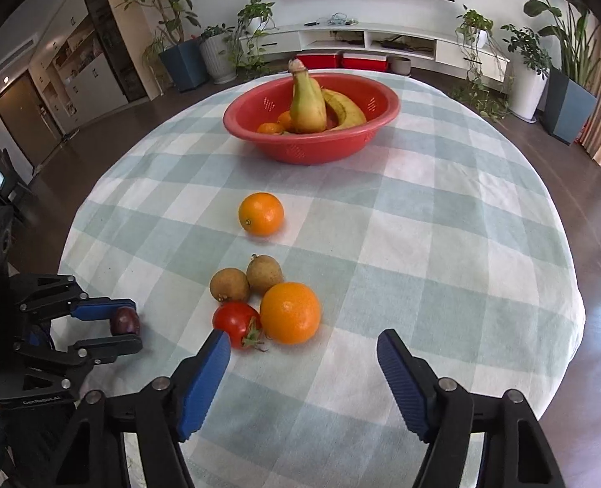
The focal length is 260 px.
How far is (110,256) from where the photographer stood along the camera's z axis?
236mm

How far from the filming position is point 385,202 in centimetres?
21.1

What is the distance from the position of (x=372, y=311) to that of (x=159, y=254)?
7.86 inches

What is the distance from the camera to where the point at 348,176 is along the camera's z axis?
23.6 cm

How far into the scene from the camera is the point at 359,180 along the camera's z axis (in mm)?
230

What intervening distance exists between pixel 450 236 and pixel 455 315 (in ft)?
0.222

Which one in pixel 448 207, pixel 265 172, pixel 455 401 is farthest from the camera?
pixel 265 172

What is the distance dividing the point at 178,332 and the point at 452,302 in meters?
0.202

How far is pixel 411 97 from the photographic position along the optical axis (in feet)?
1.098

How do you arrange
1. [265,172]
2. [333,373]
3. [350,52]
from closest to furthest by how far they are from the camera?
[333,373] < [265,172] < [350,52]

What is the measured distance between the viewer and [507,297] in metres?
0.144

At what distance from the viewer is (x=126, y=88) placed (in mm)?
2174

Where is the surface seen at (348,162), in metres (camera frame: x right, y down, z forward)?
(0.048, -0.083, 0.248)

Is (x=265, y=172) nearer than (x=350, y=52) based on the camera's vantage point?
Yes

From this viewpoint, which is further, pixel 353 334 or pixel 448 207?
pixel 448 207

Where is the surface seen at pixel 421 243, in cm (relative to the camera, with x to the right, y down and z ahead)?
(9.3, -0.2, 18.2)

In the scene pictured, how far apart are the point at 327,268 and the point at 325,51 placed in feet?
6.857

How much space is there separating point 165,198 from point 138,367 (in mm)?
196

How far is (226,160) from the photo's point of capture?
0.298 metres

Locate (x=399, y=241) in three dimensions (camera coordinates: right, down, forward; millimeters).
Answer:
(75, -3, 186)

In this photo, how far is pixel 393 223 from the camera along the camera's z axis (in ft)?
0.646

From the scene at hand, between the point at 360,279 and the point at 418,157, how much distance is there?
6.33 inches

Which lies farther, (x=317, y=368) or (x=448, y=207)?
(x=448, y=207)
